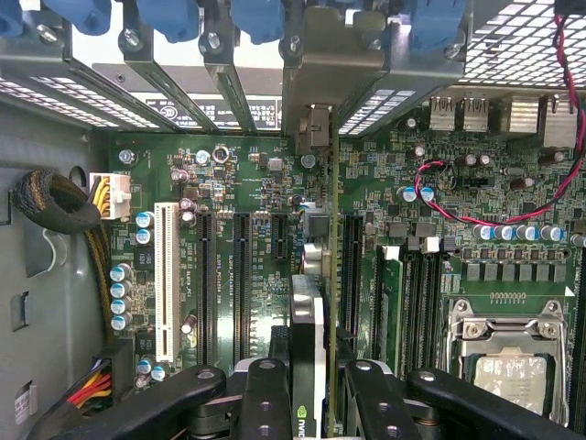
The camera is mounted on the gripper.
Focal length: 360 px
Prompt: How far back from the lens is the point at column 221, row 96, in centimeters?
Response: 12.9 centimeters

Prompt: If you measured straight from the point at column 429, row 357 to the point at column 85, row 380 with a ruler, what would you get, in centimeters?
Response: 18.6 centimeters

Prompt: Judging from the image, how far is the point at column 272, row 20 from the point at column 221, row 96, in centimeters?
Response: 5.2 centimeters

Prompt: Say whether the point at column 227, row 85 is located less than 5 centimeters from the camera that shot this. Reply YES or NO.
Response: NO

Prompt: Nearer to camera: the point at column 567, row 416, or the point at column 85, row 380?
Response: the point at column 85, row 380

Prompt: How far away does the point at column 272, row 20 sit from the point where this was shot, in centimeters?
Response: 8.2 centimeters

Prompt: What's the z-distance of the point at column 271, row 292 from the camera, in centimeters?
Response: 20.7 centimeters

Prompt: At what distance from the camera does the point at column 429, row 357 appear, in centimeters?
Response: 21.2 centimeters

